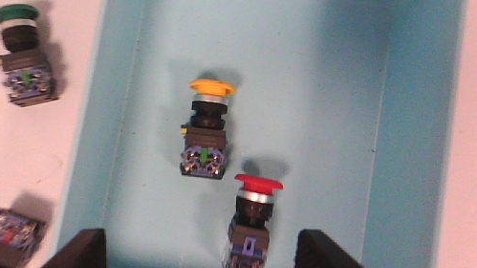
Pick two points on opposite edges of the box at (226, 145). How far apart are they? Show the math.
Actual span: about 23.2 cm
Edge pixels: (81, 129), (444, 170)
Span in pixels = sqrt((444 - 81)^2 + (170 - 129)^2) = 365 px
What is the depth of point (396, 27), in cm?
40.1
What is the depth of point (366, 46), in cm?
40.9
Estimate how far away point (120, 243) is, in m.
0.39
